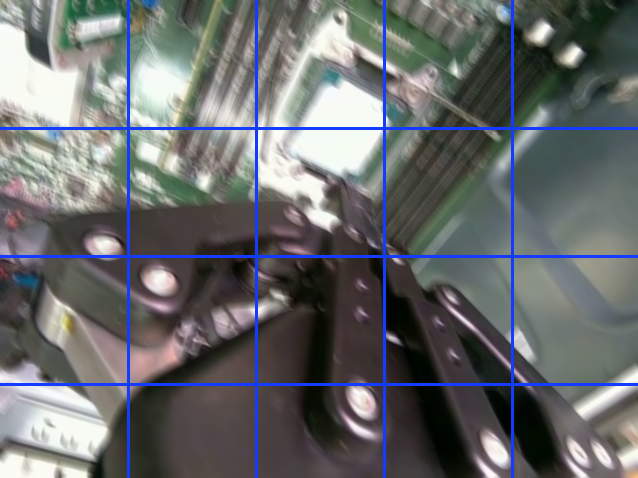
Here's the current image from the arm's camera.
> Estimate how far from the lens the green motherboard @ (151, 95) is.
22.2 centimeters
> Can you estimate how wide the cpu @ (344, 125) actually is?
4.4 centimeters
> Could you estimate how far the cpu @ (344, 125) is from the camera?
22.1 centimeters
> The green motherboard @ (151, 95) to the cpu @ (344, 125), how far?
11.1 centimeters
